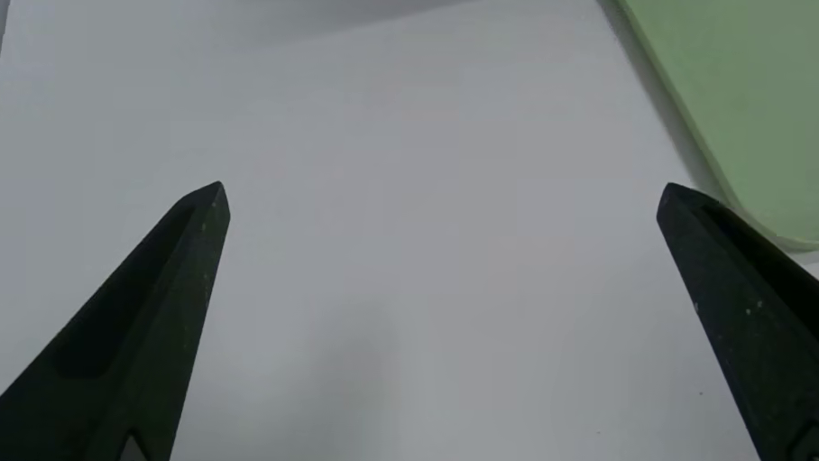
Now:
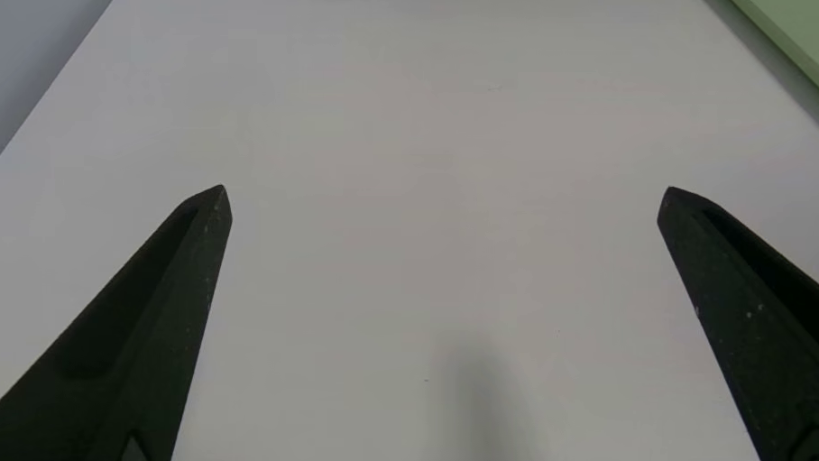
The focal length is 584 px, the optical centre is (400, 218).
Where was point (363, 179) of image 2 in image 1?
[317, 306]
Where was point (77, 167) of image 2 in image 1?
[37, 308]
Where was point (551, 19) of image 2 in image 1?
[471, 68]
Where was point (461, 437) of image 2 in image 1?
out of view
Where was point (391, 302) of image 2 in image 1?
[364, 446]
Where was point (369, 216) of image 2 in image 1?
[330, 352]
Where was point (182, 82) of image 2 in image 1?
[112, 180]
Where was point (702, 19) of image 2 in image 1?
[613, 63]
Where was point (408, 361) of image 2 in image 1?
out of view
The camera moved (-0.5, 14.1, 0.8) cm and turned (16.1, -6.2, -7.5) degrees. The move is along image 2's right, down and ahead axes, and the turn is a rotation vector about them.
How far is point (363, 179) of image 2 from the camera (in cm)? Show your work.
In image 1: (317, 306)
Lens distortion: small
Corrected for the turn = (317, 306) rotated by (-16.1, 6.2, 7.5) degrees = (354, 475)
Disparity in y = 475 - 179 = 296 px
Pixels from centre = 475 - 218 = 257 px
Depth = (focal length × move down - pixels from centre × move ahead) / disparity = (584 × 14.1 - 257 × 0.8) / 296 = (8234.4 - 205.6) / 296 = 8028.8 / 296 = 27.1 cm
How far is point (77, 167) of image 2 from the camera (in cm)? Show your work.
In image 1: (37, 308)
Lens distortion: small
Corrected for the turn = (37, 308) rotated by (-16.1, 6.2, 7.5) degrees = (78, 430)
Disparity in y = 430 - 167 = 263 px
Pixels from centre = 430 - 218 = 212 px
Depth = (focal length × move down - pixels from centre × move ahead) / disparity = (584 × 14.1 - 212 × 0.8) / 263 = (8234.4 - 169.6) / 263 = 8064.8 / 263 = 30.7 cm
